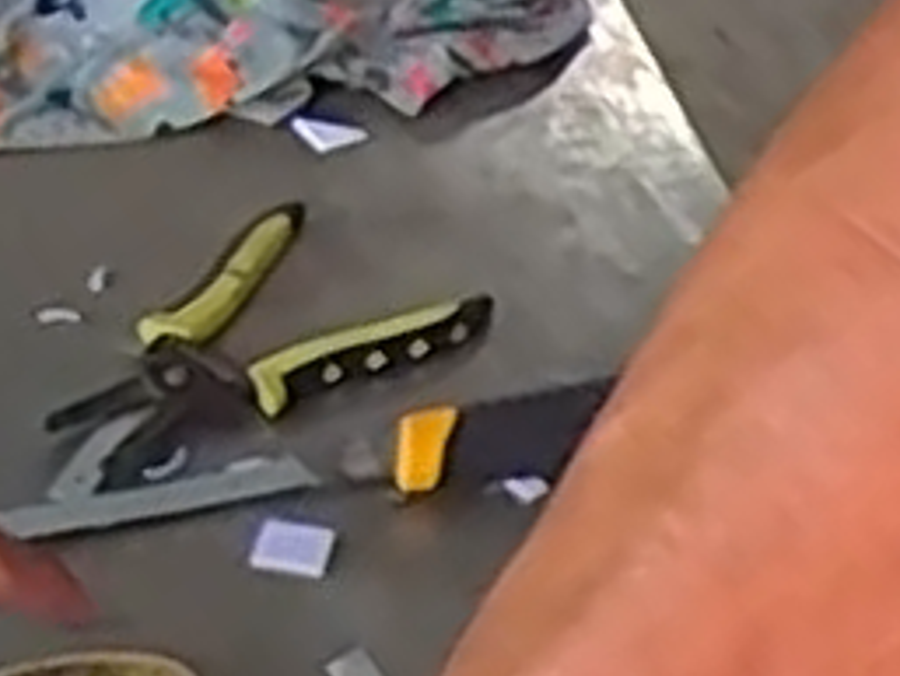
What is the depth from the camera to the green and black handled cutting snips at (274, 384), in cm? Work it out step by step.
Edge pixels: (47, 495), (494, 303)
Physical span across the view ≈ 18.0 cm
Apparent span = √((494 − 47)² + (495 − 303)²) = 486 px
Focal length ≈ 2130 px
Depth = focal length × physical span / apparent span = 2130 × 18.0 / 486 = 78.9 cm
